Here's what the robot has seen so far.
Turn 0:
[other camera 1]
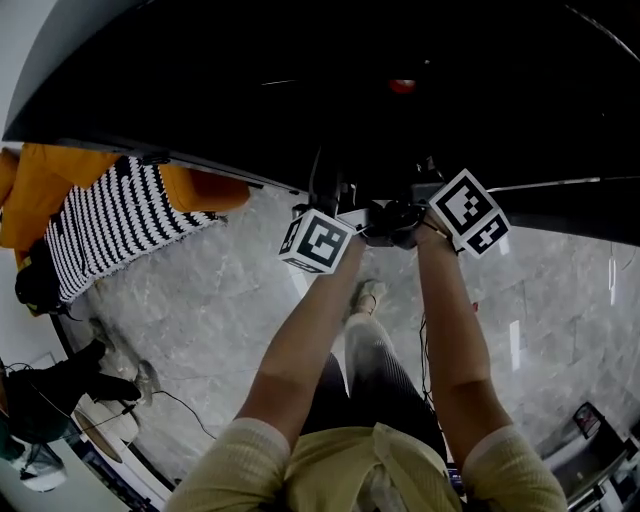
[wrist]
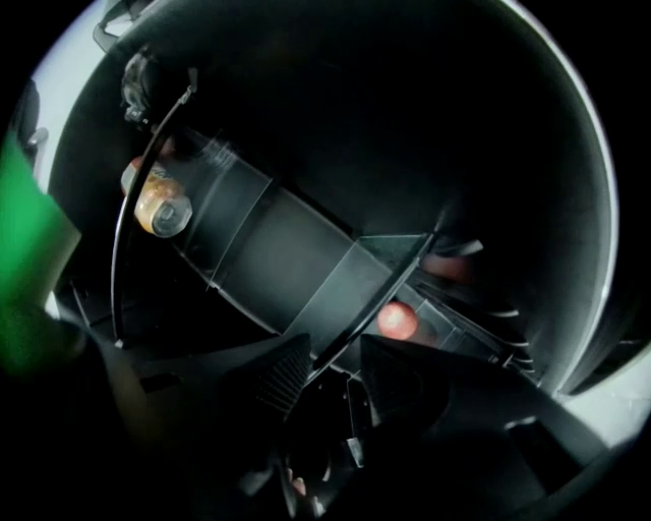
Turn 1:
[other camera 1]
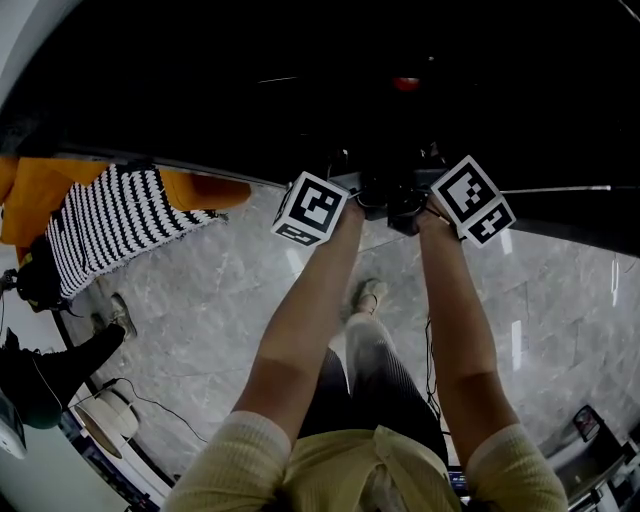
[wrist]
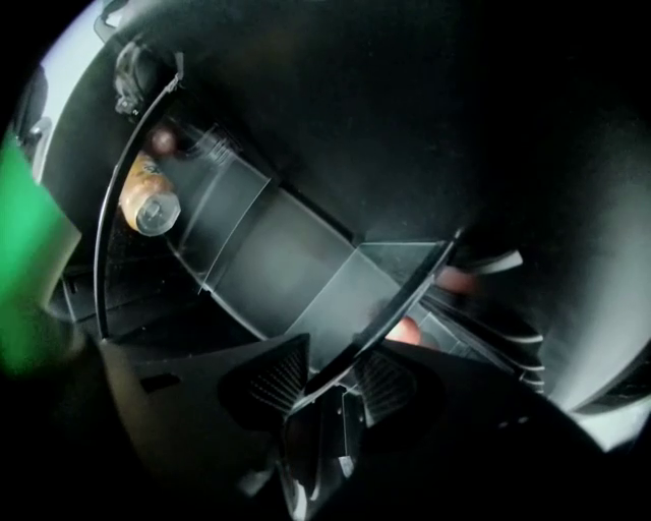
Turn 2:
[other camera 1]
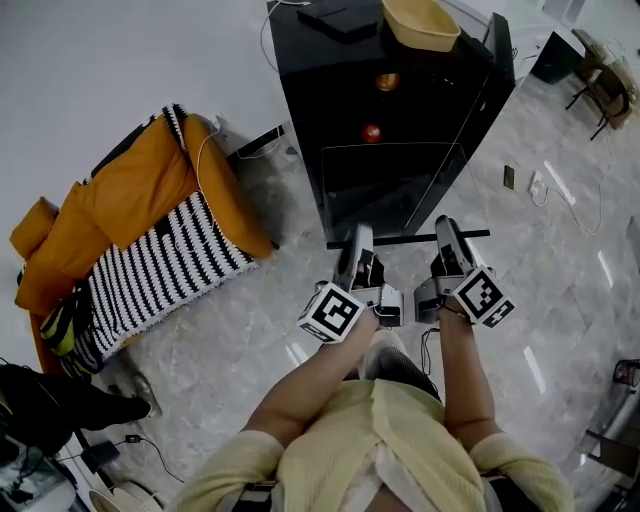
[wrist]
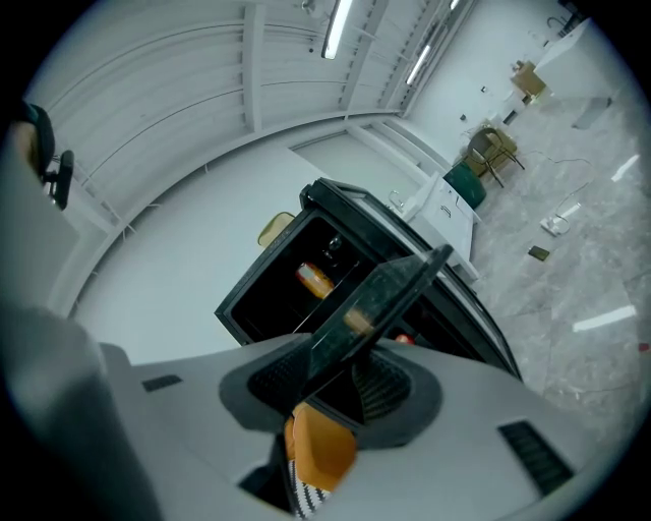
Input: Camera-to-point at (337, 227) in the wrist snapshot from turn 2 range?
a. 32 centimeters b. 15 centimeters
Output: a.
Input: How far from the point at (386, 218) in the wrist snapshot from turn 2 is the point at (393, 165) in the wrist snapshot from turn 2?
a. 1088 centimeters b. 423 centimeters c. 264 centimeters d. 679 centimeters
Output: c.
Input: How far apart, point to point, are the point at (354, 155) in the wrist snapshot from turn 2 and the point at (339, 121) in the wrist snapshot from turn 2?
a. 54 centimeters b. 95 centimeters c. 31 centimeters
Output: b.
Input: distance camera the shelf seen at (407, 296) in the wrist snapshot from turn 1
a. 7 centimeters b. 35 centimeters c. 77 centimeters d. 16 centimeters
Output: a.
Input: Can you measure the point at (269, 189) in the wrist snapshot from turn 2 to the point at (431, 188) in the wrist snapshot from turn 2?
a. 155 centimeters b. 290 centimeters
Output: a.
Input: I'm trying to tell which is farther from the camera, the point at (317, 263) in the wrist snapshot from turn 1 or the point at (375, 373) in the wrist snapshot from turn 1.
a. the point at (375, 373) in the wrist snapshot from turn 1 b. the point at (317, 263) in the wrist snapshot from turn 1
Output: b.
